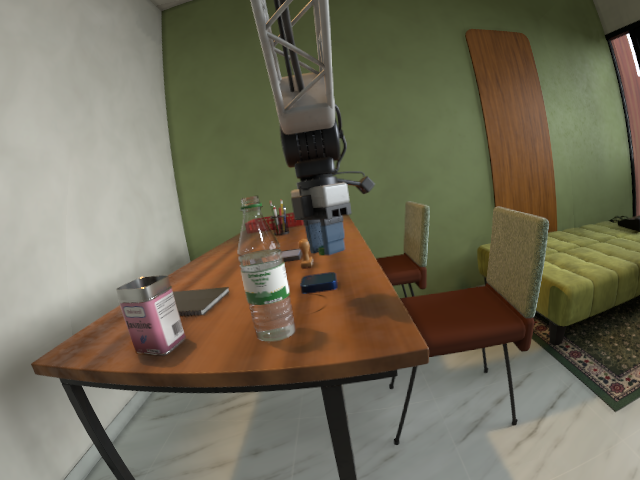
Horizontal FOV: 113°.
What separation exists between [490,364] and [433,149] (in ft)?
5.08

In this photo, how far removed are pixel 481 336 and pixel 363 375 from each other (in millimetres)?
663

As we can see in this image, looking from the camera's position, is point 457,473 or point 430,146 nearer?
point 457,473

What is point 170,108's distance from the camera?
7.292ft

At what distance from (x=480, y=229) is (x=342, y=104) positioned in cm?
142.2

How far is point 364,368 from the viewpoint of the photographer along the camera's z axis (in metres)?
0.38

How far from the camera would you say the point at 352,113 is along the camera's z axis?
220.6cm

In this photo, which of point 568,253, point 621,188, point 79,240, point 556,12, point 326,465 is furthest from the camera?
point 621,188

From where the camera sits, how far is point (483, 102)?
2.13 m

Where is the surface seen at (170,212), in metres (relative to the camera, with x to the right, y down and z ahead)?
(-1.099, -0.202, 2.199)

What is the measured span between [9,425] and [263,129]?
227.8cm

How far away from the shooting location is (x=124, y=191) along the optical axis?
1.64 m

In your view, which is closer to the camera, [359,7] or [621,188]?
[359,7]

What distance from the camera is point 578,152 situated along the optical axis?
7.124ft

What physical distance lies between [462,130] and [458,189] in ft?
1.50

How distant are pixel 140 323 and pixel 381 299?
0.41 meters

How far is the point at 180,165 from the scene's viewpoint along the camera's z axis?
7.548ft

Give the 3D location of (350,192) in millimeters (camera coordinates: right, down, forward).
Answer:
(220, -342, 2306)

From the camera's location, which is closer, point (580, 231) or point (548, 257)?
point (548, 257)

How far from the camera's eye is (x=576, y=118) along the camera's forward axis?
83.36 inches

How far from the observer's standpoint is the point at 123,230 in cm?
159.4

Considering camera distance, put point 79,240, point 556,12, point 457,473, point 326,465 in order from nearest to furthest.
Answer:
point 457,473, point 326,465, point 79,240, point 556,12

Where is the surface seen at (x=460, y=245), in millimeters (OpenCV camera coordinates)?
(1091, 43, 2350)
